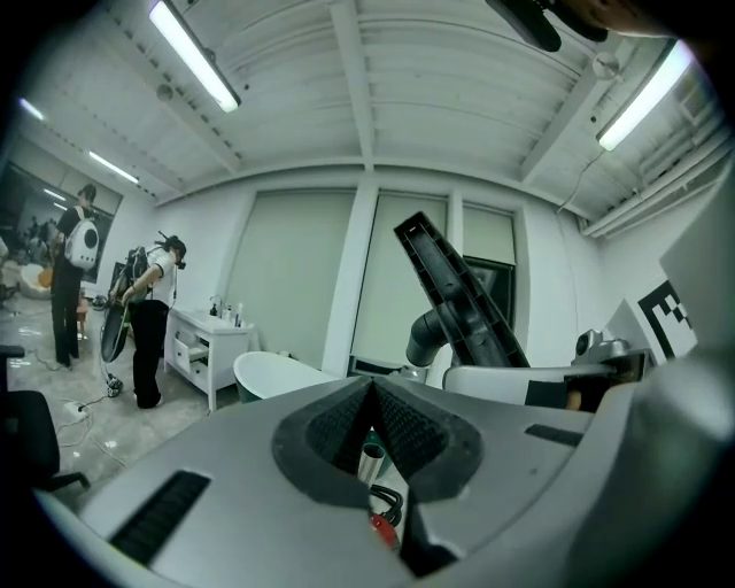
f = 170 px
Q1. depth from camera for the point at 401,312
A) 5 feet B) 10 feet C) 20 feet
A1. A

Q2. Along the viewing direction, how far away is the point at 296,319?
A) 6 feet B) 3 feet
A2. A

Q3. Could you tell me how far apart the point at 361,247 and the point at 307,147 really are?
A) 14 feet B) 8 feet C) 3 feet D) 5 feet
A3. D

